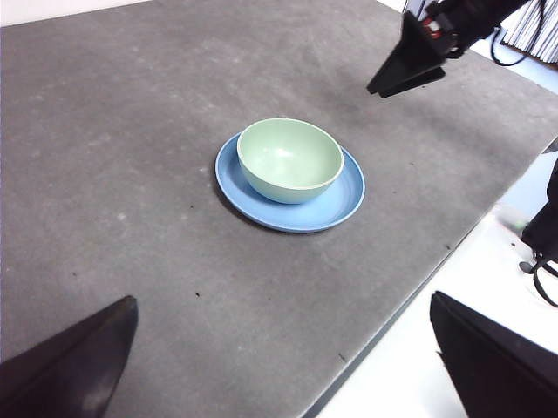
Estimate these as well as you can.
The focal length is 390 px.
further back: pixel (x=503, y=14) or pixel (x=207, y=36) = Pixel (x=207, y=36)
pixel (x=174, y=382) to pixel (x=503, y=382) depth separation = 10.3 inches
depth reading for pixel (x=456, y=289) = 18.5 inches
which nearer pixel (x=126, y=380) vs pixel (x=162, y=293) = Pixel (x=126, y=380)
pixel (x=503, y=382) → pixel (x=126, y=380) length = 13.1 inches
